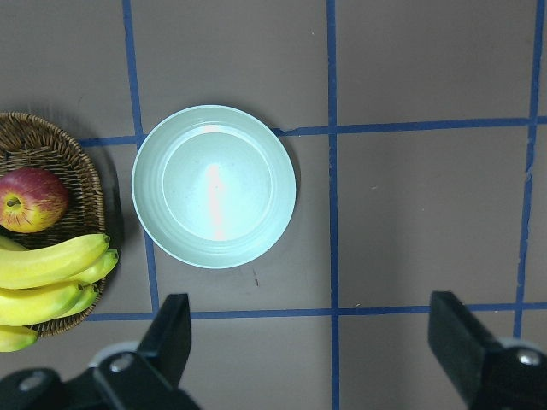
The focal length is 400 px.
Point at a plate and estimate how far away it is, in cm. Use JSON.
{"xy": [214, 184], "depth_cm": 49.5}
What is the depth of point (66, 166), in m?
0.495
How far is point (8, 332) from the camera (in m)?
0.469
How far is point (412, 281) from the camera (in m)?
0.518
